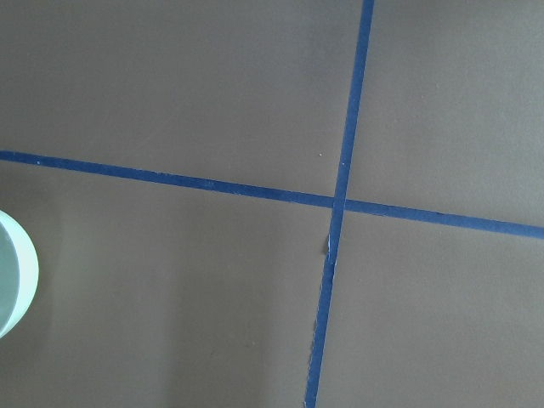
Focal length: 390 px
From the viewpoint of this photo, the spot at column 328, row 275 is 0.352 metres away.
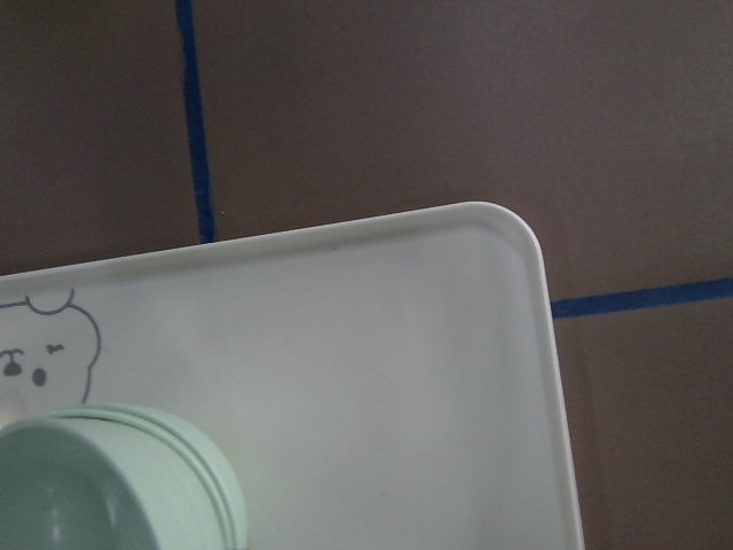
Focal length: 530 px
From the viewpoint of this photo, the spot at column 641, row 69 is 0.286 metres away.
